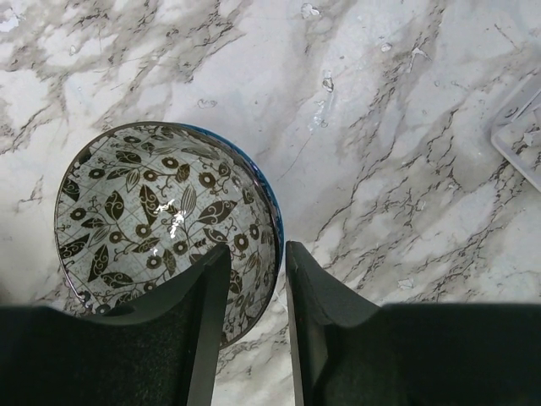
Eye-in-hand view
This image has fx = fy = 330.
[request] How far forward until the jaws are level with the grey-black-white flowered bowl @ (155, 192)?
[reply] 49 mm.
[request] Tell me the sideways distance I'd have to cover to line up with the grey-black-white flowered bowl @ (155, 192).
[reply] 61 mm to the left.
